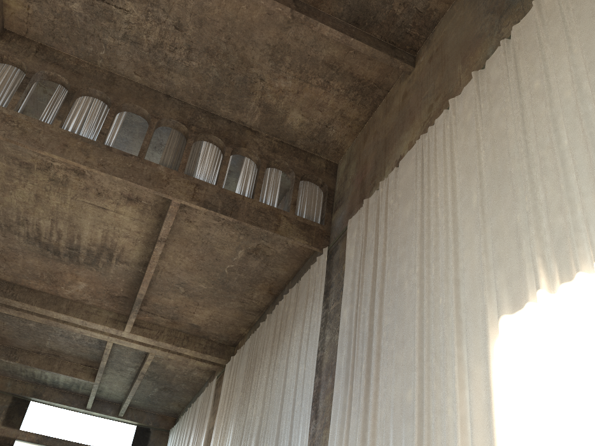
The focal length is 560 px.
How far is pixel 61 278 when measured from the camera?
1621 centimetres

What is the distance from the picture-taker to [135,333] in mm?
17395

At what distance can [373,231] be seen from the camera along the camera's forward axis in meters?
10.1

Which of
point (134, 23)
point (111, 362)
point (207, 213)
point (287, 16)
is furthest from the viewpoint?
point (111, 362)

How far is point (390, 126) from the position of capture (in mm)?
11770

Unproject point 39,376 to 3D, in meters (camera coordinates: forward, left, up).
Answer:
(22.95, 10.90, -6.48)

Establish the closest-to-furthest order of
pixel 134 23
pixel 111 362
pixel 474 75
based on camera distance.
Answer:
pixel 474 75, pixel 134 23, pixel 111 362

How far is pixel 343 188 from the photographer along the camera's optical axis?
13.3 metres

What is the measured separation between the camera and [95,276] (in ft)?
52.1

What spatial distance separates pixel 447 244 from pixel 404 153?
337 centimetres

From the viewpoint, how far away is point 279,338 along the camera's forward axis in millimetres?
13422

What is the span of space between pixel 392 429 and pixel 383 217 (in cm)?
397

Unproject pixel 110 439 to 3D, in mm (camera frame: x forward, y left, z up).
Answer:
(49570, 17318, -19910)

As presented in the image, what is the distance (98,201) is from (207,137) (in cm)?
293

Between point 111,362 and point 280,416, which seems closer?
point 280,416

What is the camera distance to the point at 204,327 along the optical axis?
693 inches

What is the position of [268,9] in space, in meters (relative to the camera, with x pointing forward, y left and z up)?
(11.46, 0.56, 4.11)

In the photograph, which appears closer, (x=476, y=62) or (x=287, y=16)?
(x=476, y=62)

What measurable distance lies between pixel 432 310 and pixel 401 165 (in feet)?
11.3

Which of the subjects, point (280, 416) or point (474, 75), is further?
point (280, 416)

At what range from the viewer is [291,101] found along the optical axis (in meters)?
13.1

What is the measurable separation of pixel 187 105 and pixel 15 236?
5883mm

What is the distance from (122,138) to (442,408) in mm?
14099
